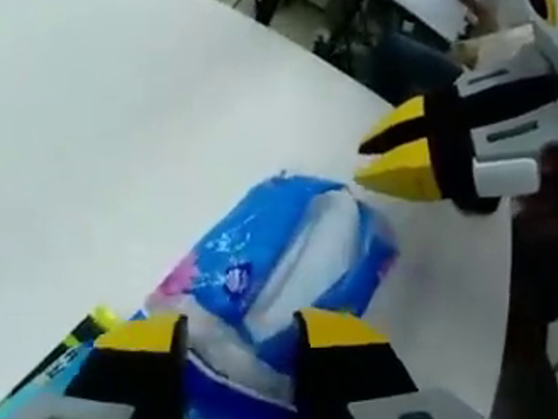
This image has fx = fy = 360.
how far away is the spot at pixel <216, 87> from the spot at pixel <246, 43>
Report lengths in cm.
Answer:
approx. 9.9 centimeters
how far away is the spot at pixel <326, 268> from the spot at pixel <479, 262>
Report lengths in cm.
Answer:
approx. 22.3 centimeters
how far away is the spot at pixel <502, 87> from the spot at pixel <26, 251>
Report lengths in cm.
Answer:
approx. 28.4 centimeters
